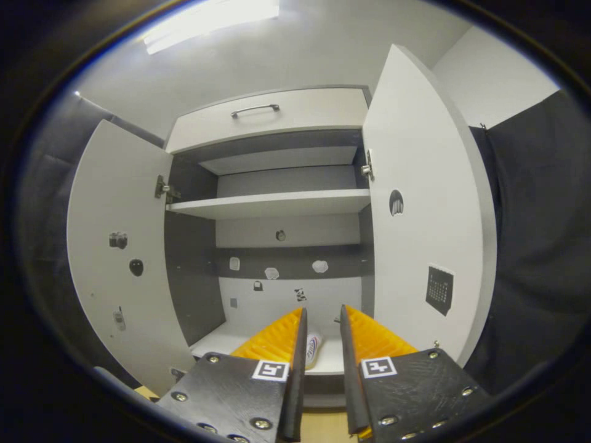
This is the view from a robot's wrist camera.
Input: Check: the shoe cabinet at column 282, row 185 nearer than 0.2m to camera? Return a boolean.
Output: false
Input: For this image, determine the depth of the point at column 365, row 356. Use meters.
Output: 0.071m or so.
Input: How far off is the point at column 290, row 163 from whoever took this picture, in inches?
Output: Somewhere near 21.8in.
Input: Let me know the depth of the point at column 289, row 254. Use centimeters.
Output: It's about 59.6cm away.
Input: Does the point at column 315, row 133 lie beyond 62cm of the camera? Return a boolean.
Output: false
